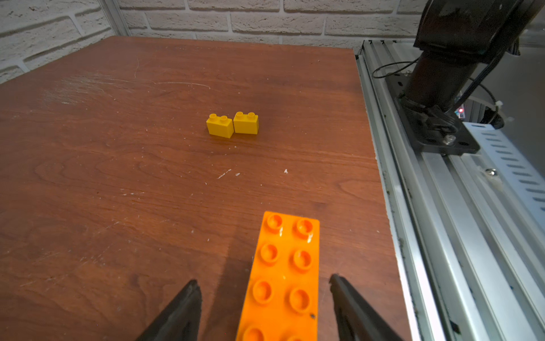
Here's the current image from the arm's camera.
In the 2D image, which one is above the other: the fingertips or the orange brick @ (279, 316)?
The fingertips.
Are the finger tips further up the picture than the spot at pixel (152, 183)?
No.
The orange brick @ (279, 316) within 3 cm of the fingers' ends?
Yes.
